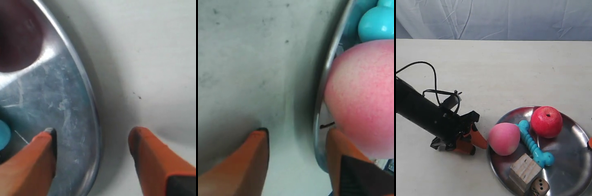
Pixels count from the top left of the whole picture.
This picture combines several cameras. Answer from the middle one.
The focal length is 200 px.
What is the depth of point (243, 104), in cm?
10.4
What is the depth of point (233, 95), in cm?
9.7
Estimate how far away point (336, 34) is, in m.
0.12
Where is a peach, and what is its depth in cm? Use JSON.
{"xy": [375, 94], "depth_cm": 10.8}
